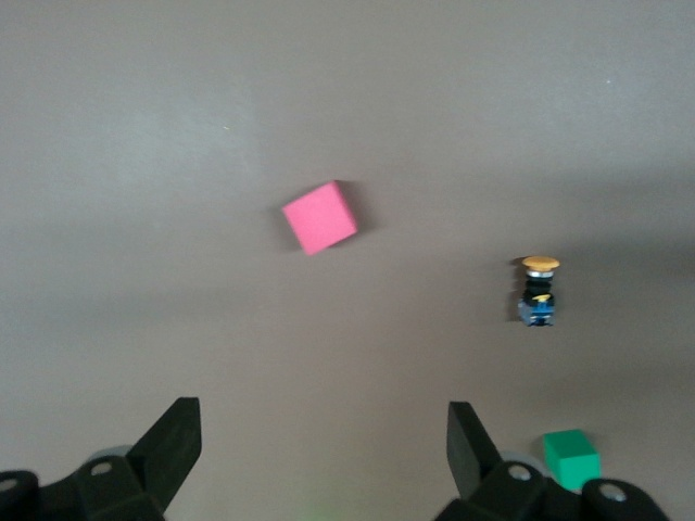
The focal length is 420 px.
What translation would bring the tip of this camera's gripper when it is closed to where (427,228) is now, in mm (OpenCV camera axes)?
(102, -106, 344)

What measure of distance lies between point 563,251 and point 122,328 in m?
0.573

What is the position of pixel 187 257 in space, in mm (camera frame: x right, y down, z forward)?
(-206, -9, 528)

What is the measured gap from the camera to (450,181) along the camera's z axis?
0.494 m

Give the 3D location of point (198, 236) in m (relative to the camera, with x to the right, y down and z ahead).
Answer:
(-0.189, -0.036, 0.521)

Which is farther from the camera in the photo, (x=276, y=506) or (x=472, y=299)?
(x=276, y=506)

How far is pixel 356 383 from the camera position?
564mm

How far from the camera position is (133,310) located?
549mm

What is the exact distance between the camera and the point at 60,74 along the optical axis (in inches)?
18.85

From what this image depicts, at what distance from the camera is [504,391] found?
0.560 metres

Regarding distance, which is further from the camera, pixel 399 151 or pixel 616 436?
pixel 616 436

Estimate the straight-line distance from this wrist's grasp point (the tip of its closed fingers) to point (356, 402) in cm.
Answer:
42.6

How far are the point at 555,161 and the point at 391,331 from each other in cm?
28.3

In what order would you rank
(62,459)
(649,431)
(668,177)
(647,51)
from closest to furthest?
(647,51) → (668,177) → (649,431) → (62,459)

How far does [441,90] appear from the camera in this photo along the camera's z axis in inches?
18.48

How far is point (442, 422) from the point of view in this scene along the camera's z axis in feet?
1.886

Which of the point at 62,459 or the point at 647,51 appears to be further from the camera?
the point at 62,459

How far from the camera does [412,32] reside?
45.5 cm

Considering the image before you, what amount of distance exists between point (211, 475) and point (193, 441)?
1.792 ft

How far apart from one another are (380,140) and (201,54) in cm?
22.3

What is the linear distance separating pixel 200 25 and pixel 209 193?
7.27 inches

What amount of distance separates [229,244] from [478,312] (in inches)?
12.74

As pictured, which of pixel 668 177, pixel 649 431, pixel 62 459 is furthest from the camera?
pixel 62 459

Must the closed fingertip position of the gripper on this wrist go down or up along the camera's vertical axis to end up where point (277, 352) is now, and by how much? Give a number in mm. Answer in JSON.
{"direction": "down", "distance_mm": 53}

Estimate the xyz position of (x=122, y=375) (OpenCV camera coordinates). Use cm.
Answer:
(-31.4, 15.1, 57.3)

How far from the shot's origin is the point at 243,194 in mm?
506

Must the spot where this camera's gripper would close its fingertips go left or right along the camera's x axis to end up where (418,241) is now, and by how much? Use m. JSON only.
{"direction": "right", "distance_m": 0.093}
